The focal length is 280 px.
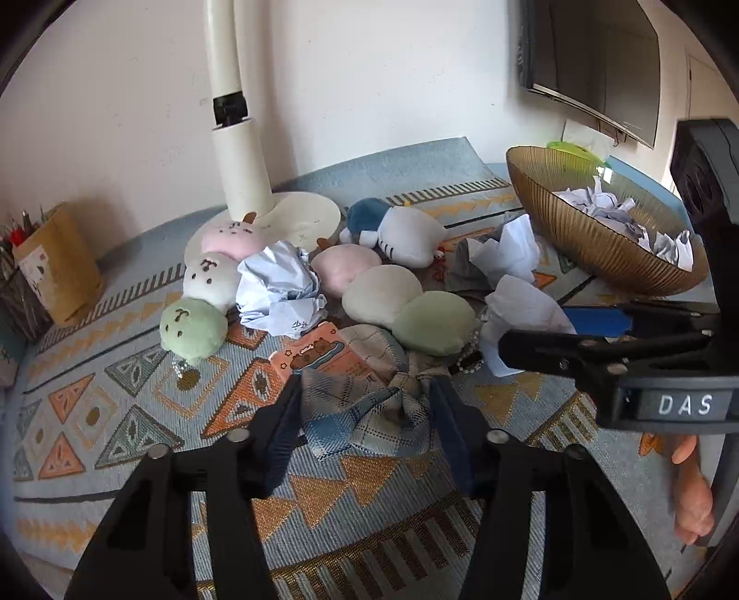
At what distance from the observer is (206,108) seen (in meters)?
0.218

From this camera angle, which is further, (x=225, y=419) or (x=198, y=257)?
(x=198, y=257)

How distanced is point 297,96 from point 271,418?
33.7 centimetres

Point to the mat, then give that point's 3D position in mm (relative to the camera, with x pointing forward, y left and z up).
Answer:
(139,406), at (137, 152, -66)

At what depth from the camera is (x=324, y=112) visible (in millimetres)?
287

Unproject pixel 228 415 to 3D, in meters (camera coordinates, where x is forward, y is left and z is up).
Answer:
(0.138, 0.077, -0.060)

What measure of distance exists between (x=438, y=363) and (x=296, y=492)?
9.6cm

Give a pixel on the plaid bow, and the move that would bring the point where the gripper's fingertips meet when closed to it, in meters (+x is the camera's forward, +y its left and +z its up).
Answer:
[370, 411], offset (-0.024, -0.002, -0.006)

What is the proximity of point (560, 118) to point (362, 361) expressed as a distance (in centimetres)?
69.0

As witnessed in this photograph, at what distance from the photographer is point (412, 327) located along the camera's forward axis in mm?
141

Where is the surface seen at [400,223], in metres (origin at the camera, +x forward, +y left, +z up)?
(0.200, -0.025, 0.062)

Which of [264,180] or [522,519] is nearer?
[522,519]

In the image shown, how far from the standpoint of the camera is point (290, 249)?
0.506ft

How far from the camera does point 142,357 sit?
0.164 metres

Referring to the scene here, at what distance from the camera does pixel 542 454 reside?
2.55 inches

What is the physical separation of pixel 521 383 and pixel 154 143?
40.9 cm

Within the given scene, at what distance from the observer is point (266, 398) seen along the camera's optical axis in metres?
0.146

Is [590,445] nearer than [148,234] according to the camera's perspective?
Yes

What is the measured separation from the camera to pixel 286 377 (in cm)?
13.4
